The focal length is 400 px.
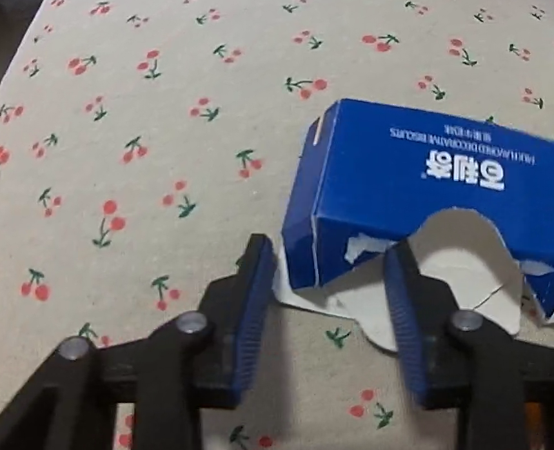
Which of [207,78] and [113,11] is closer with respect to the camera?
[207,78]

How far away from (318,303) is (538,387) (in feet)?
0.240

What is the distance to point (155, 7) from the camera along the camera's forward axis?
0.187 m

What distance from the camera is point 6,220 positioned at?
143 mm

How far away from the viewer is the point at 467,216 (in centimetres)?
10.6

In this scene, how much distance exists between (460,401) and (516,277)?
61 mm

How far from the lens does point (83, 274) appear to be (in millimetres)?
134

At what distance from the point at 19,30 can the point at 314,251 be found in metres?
0.885

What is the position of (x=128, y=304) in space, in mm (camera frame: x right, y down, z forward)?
(-51, 29, 130)

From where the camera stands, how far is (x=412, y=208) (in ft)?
0.353

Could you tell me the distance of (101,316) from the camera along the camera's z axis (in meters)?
0.128

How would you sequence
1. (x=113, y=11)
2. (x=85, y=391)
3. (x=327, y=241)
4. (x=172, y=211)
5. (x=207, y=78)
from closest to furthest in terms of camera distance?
(x=85, y=391) < (x=327, y=241) < (x=172, y=211) < (x=207, y=78) < (x=113, y=11)

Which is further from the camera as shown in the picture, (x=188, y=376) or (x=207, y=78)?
(x=207, y=78)

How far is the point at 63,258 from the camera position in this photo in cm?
13.7

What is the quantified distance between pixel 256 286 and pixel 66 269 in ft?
0.266

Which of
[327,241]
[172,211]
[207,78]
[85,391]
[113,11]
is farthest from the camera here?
[113,11]

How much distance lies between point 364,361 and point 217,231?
0.216ft

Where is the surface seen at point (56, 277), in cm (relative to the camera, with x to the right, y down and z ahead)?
(-8.4, 2.3, 13.4)

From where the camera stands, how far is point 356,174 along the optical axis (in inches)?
4.47

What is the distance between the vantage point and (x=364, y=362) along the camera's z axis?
0.119 meters

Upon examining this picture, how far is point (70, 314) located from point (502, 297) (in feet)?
0.481

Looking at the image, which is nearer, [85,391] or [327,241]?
[85,391]

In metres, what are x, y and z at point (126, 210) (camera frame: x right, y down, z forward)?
(-0.057, -0.004, 0.143)
